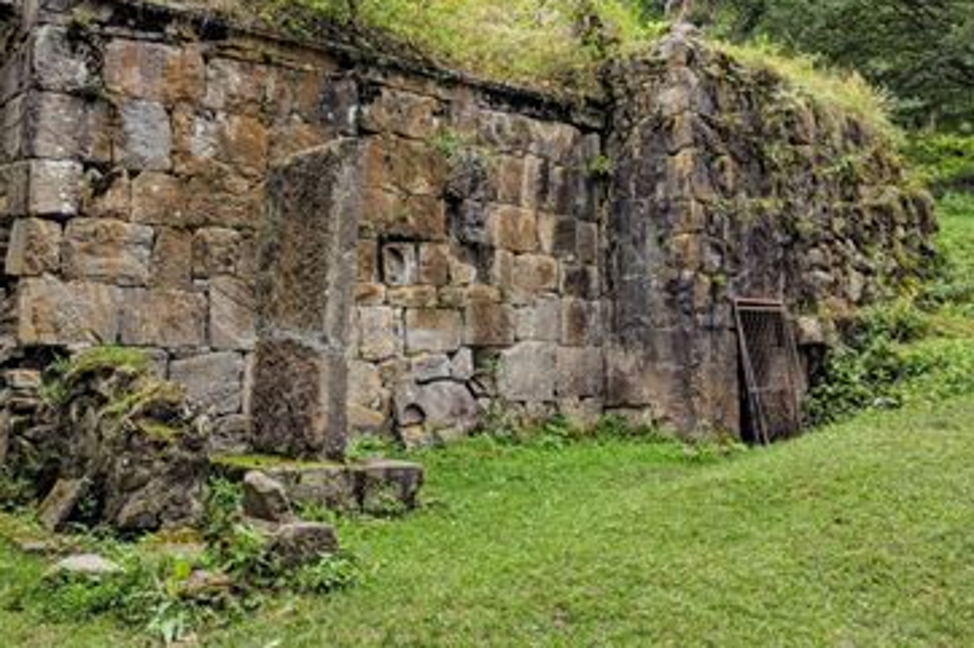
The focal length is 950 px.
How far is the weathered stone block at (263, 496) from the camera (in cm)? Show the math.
Edges: (265, 473), (265, 521)
Physical size ≈ 27.3 cm
Size in pixels = 521 - 473 = 48 px
Distance = focal length × physical size / size in pixels = 950 × 27.3 / 48 = 540.3 cm
